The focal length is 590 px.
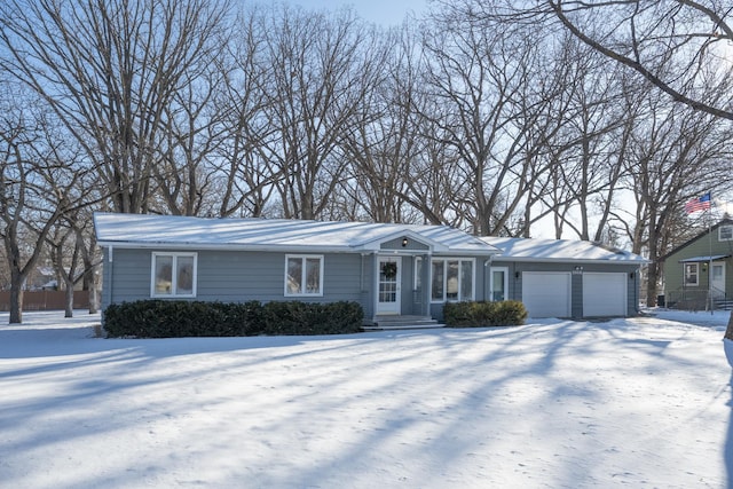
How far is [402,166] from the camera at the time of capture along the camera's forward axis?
96.6ft

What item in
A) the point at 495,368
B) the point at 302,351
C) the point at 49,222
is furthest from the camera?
the point at 49,222

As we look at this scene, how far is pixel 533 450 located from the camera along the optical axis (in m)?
5.17

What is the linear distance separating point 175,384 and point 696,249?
35.9 metres

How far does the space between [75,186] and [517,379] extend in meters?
22.1

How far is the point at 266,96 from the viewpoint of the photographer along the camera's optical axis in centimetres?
2661

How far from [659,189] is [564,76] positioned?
11816 millimetres

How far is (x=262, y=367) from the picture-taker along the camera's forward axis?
907 cm

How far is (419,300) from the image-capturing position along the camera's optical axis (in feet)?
58.3

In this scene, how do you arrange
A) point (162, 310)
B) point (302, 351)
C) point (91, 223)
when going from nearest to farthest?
point (302, 351) < point (162, 310) < point (91, 223)

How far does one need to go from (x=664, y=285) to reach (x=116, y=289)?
118 ft

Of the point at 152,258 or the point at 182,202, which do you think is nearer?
the point at 152,258

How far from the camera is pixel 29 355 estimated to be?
1052 cm

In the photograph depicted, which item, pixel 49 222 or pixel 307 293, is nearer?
pixel 307 293

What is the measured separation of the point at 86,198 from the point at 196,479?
26556 millimetres

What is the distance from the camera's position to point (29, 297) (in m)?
35.2

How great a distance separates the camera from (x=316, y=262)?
54.2ft

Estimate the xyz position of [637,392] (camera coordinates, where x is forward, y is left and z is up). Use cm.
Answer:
(784, -362, -197)

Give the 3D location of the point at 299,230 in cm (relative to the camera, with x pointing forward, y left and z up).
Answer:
(1788, 204, 42)

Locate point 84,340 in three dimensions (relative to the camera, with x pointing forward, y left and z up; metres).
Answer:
(13.38, 6.43, -2.19)

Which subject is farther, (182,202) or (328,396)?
(182,202)

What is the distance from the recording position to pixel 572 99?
25.8 meters

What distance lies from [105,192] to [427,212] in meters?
15.2
